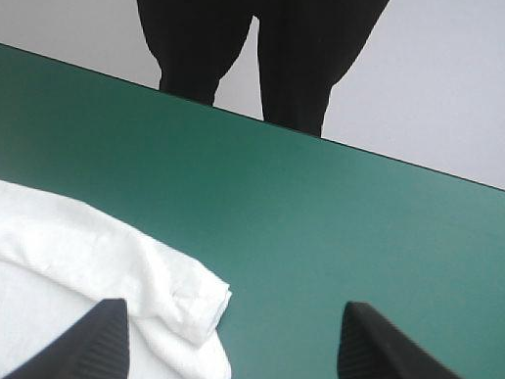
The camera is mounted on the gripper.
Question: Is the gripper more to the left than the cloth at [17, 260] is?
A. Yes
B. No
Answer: B.

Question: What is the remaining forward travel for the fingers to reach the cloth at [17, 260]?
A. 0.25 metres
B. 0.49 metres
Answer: A.

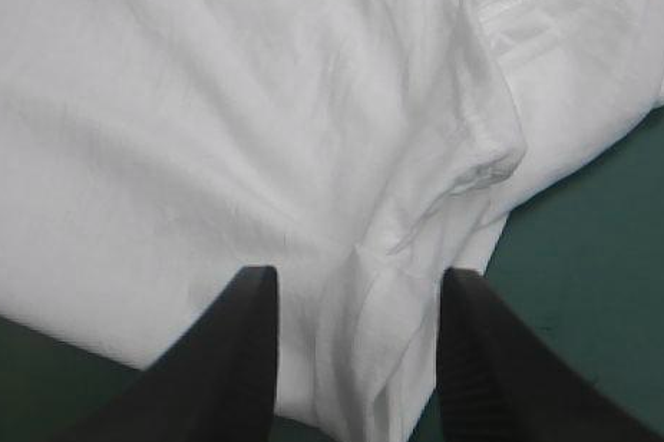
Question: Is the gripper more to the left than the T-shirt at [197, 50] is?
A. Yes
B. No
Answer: B.

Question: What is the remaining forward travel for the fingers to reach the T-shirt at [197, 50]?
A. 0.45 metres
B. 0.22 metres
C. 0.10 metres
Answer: B.

